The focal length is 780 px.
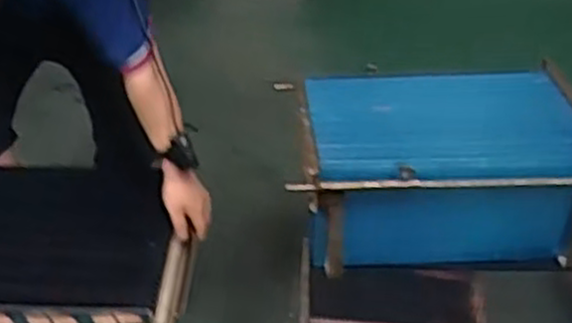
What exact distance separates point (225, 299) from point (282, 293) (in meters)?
0.145

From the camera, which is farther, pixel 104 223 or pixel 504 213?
pixel 104 223

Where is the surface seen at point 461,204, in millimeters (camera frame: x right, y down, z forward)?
(300, 73, 1323)

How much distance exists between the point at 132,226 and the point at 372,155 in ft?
2.192

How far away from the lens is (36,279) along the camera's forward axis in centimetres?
171.2

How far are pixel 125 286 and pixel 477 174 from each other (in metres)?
0.821

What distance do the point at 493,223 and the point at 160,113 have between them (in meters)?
0.629

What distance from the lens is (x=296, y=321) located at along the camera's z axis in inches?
62.97

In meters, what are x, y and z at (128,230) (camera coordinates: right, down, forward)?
(-0.349, 0.152, 1.726)

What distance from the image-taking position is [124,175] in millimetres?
1745

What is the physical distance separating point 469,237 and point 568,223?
16.9 centimetres

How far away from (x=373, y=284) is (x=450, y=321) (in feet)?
0.581

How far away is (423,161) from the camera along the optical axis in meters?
1.262

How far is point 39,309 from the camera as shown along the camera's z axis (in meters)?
1.444

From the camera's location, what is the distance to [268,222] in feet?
6.895

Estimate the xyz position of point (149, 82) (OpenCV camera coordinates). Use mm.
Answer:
(-248, -142, 1409)

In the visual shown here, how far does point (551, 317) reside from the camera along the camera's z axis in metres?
1.533

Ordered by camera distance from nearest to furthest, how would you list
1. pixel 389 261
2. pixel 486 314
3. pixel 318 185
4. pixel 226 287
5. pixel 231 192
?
pixel 318 185 → pixel 389 261 → pixel 486 314 → pixel 226 287 → pixel 231 192

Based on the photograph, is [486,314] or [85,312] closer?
[85,312]

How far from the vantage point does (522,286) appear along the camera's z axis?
1.559m

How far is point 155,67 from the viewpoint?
1403mm

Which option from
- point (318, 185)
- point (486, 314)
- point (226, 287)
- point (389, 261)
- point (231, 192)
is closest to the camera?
point (318, 185)
